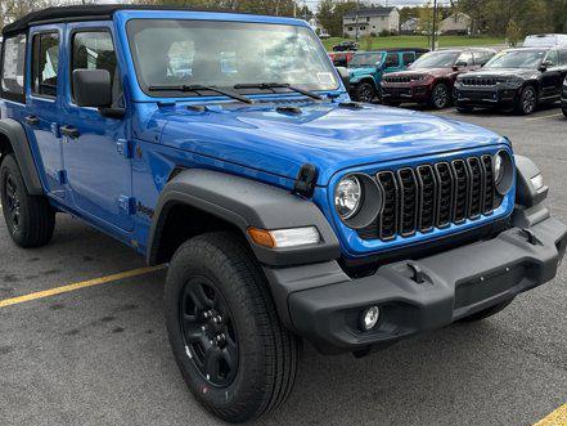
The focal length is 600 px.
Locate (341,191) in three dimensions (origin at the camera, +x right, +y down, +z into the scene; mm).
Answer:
(234, -89, 2464)

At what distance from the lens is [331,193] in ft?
7.87

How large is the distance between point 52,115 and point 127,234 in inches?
49.6

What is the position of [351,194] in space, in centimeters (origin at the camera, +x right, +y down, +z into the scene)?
(28, -7, 250)

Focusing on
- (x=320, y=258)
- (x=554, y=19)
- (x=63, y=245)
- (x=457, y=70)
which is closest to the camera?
(x=320, y=258)

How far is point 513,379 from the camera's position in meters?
3.23

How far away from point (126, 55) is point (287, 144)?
1.35m

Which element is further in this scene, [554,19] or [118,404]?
[554,19]

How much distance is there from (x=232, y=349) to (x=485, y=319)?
193 centimetres

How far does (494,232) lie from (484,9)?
7572cm

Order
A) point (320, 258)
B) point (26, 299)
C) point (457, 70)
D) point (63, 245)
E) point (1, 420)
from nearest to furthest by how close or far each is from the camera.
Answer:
point (320, 258), point (1, 420), point (26, 299), point (63, 245), point (457, 70)

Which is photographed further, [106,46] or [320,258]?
[106,46]

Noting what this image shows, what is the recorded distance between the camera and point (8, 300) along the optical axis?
13.7 ft

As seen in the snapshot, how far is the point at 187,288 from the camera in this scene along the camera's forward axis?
2836 mm

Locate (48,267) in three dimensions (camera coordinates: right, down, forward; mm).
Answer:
(-1943, 446, 4857)

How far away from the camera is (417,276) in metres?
2.45

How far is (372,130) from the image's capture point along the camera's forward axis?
2907 mm

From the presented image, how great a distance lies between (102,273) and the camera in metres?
4.70

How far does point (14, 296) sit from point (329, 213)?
9.39 feet

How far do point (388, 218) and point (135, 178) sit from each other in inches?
59.9

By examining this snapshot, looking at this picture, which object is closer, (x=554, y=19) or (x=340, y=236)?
(x=340, y=236)

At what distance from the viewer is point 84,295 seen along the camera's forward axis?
14.1ft

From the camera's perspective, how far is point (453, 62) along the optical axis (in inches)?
695
